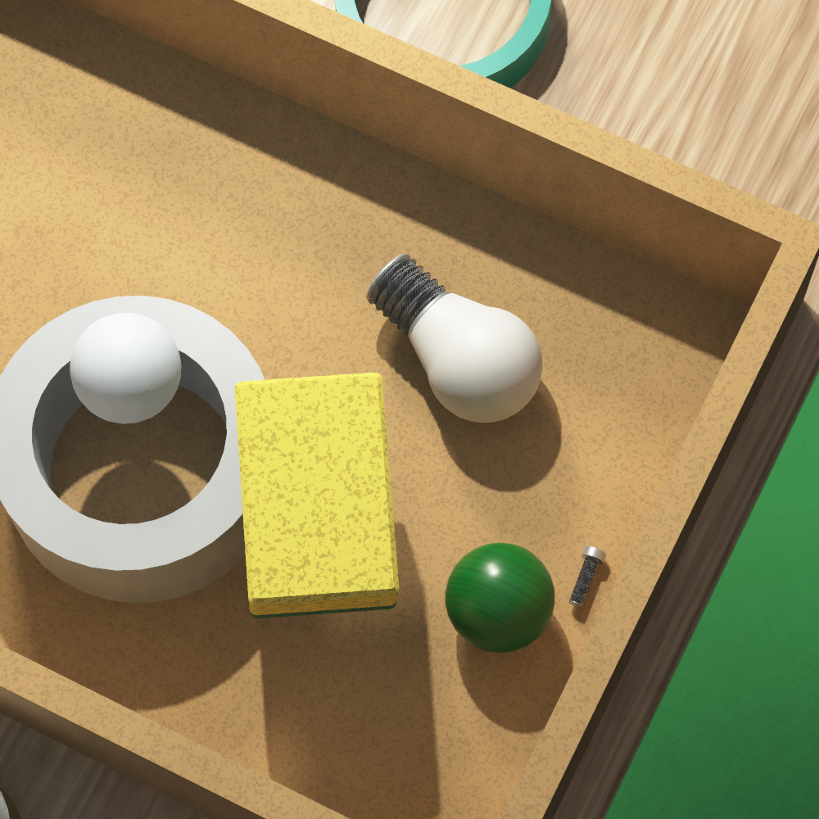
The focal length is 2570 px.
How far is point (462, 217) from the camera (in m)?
1.079
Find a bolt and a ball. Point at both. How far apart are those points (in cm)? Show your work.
Bolt: at (586, 574), depth: about 102.0 cm
Ball: at (125, 368), depth: about 97.4 cm
Offset across the image: about 19.5 cm
Depth offset = 102.0 - 97.4 = 4.6 cm
Total distance = sqrt(offset across the image^2 + depth offset^2) = sqrt(19.5^2 + 4.6^2) = 20.0 cm
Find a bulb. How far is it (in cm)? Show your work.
Position in the image: (460, 343)
Edge pixels: (366, 297), (534, 393)
Span in pixels = sqrt((534 - 366)^2 + (393 - 297)^2) = 193 px
True span: about 8.1 cm
Distance = focal length * true span / span in pixels = 2570 * 8.1 / 193 = 107.9 cm
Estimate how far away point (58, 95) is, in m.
1.101
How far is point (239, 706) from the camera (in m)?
1.012
